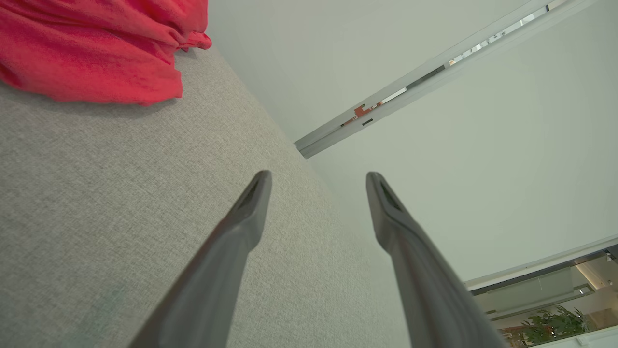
Input: Depth to the garment at column 87, row 53, please.
Output: 14.9 centimeters.
Input: What's the depth to point column 531, row 232?
Output: 90.1 centimeters.
Input: Please identify which of point column 338, row 299 and point column 157, row 250 is nearest the camera.
Output: Point column 157, row 250.
Input: hey which is further back, point column 457, row 101 or point column 372, row 184
Output: Point column 457, row 101.
Input: What's the camera's distance to point column 508, row 25?
Output: 55.4 centimeters.
Input: What's the distance between the garment at column 87, row 53 and point column 508, row 25?
Output: 80.6 centimeters.
Input: Quick one: depth of point column 290, row 90?
Output: 70.2 centimeters.
